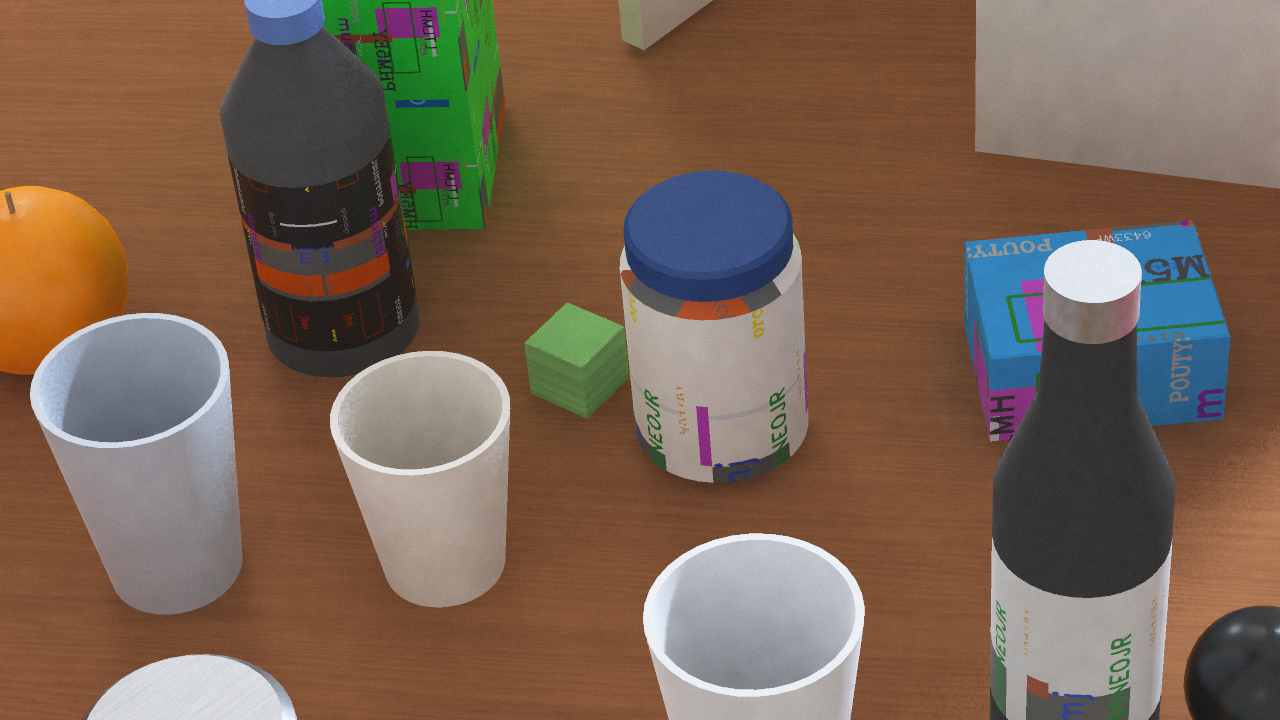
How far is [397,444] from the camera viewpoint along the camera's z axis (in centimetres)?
115.2

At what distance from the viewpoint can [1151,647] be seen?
1.003 m

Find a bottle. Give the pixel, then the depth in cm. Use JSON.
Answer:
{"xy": [1082, 512], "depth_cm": 95.2}

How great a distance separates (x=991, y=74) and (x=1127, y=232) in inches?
4.89

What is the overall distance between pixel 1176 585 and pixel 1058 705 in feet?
0.452

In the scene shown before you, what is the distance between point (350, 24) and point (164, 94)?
19.6 centimetres

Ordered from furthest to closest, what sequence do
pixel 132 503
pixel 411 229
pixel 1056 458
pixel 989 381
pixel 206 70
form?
pixel 206 70
pixel 411 229
pixel 989 381
pixel 132 503
pixel 1056 458

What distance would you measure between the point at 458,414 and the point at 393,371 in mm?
32

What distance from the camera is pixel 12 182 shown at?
4.486 ft

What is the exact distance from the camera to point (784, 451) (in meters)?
1.182

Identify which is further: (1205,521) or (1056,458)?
(1205,521)

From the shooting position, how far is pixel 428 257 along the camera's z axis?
4.285 ft

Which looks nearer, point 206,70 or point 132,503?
point 132,503

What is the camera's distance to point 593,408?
122.2cm

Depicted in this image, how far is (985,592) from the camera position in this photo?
113.3 centimetres

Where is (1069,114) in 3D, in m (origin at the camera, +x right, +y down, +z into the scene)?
(0.190, -0.109, 1.305)

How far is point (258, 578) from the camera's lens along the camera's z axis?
116.7cm

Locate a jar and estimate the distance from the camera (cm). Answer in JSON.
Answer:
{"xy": [715, 326], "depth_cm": 112.4}

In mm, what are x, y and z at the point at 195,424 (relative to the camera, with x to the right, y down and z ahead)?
(-164, 24, 1088)
